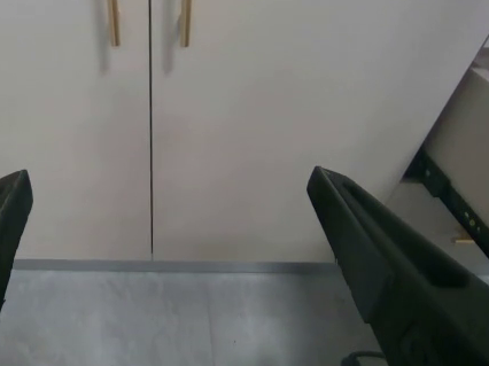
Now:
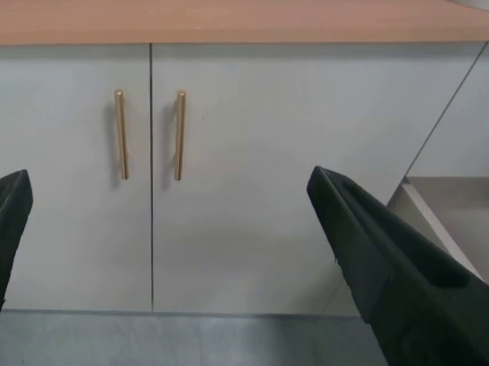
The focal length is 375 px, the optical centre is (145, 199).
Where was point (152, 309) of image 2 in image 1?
[151, 257]
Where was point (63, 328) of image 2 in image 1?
[48, 285]
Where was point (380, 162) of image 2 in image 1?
[448, 23]
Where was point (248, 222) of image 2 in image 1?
[271, 123]
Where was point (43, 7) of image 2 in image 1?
out of view
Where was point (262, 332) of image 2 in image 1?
[278, 285]
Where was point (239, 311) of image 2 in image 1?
[253, 258]
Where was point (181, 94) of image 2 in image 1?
out of view
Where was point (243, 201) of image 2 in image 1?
[267, 90]
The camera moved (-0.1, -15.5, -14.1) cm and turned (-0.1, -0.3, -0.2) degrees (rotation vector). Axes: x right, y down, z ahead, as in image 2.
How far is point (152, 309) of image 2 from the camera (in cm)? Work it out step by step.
Match in image 1: (151, 257)
Lens distortion: small
Corrected for the turn = (151, 257) rotated by (0.1, 0.3, 0.2) degrees = (153, 256)
Disparity in y = 256 - 309 = -53 px
Pixels from centre = 256 - 199 = 57 px
Depth = (focal length * move down - pixels from centre * move ahead) / disparity = (375 * (-15.5) - 57 * (-14.1)) / (-53) = (-5812.5 - (-803.7)) / (-53) = -5008.8 / (-53) = 94.5 cm
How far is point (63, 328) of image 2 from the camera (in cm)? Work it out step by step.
Match in image 1: (48, 285)
Lens distortion: small
Corrected for the turn = (48, 285) rotated by (0.1, 0.3, 0.2) degrees = (50, 284)
Disparity in y = 284 - 328 = -44 px
Pixels from centre = 284 - 199 = 85 px
Depth = (focal length * move down - pixels from centre * move ahead) / disparity = (375 * (-15.5) - 85 * (-14.1)) / (-44) = (-5812.5 - (-1198.5)) / (-44) = -4614 / (-44) = 104.9 cm
